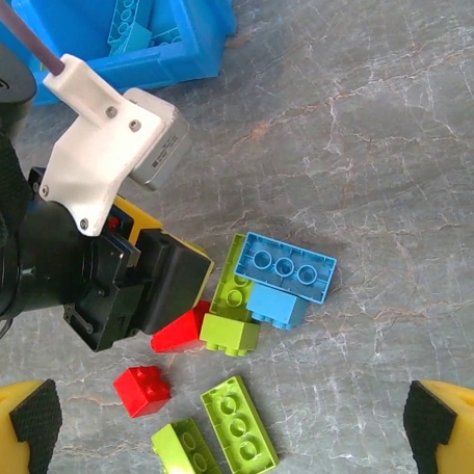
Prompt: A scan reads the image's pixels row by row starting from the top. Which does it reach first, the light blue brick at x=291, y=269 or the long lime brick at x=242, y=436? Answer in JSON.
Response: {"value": "the light blue brick"}

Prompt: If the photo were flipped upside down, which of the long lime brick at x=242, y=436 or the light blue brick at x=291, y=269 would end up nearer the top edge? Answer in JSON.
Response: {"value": "the long lime brick"}

